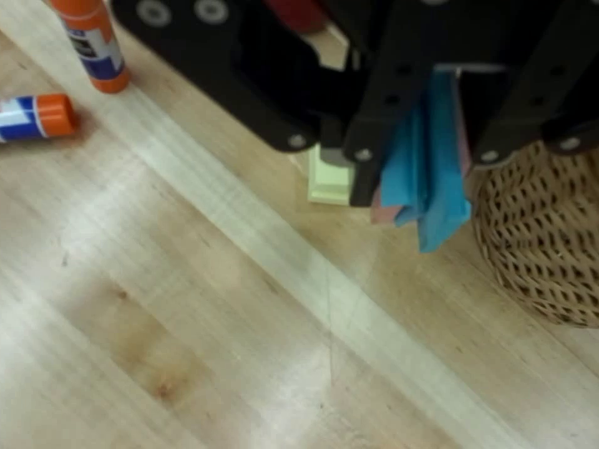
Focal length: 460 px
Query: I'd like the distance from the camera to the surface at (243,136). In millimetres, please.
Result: ~278 mm
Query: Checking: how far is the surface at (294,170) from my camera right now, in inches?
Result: ~10.9 in
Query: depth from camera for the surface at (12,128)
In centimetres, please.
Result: ~24.3 cm
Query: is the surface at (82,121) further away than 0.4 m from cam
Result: nope
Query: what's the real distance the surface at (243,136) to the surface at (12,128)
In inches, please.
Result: ~4.8 in
